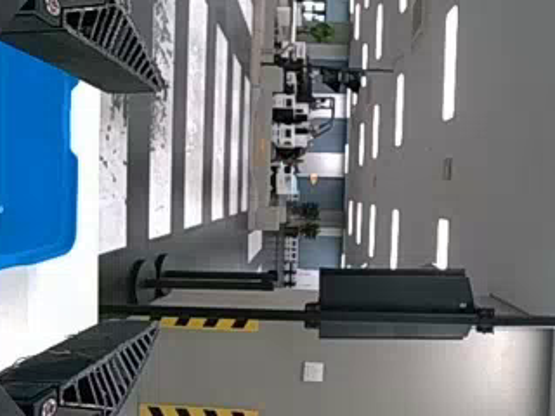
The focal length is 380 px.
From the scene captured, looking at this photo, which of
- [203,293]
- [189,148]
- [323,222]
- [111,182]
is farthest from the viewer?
[323,222]

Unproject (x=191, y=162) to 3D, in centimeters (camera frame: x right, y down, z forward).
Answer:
(-76.5, -41.5, 343.0)

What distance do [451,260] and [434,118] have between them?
1.738 m

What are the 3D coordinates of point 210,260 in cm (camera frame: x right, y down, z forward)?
(-70.4, 56.5, 406.4)

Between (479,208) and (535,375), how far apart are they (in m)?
1.456

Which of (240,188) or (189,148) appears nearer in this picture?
(189,148)

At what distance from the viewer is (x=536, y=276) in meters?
2.380

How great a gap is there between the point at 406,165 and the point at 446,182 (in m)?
1.576

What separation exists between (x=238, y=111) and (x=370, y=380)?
13.445 ft

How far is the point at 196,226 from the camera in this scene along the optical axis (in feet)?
11.838

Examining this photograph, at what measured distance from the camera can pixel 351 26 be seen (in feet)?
35.536

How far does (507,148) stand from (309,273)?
9282 millimetres

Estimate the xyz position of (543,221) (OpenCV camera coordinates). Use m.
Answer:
(1.727, 0.085, 2.315)

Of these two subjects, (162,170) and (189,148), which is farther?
(189,148)

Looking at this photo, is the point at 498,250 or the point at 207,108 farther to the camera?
the point at 207,108

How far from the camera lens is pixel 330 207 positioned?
38.326ft

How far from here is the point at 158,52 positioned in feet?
8.774

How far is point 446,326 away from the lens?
162.7 centimetres

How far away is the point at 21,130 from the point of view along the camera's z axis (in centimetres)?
44.8

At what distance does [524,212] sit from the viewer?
8.304ft

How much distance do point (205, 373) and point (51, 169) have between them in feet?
7.248

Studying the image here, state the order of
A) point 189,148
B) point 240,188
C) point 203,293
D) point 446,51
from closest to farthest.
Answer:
1. point 203,293
2. point 189,148
3. point 446,51
4. point 240,188

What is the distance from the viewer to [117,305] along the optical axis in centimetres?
172.5
